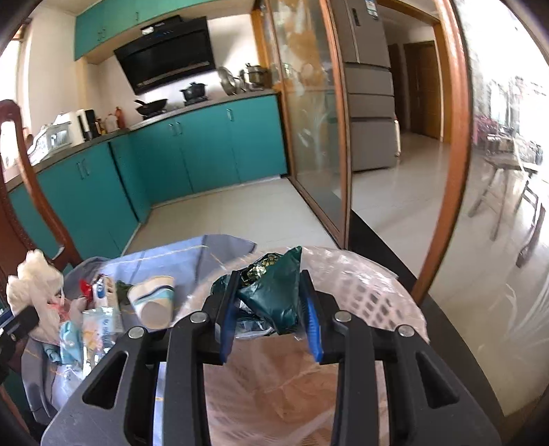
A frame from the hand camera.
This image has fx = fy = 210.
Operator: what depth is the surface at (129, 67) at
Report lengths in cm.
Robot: Around 124.4 centimeters
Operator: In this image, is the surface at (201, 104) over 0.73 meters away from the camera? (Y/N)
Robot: Y
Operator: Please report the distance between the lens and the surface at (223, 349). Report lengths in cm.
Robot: Around 6.6 centimeters
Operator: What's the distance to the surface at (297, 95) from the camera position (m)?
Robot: Around 1.102 meters
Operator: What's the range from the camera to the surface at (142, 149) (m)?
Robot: Around 1.473 meters
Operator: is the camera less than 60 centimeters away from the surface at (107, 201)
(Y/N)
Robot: N
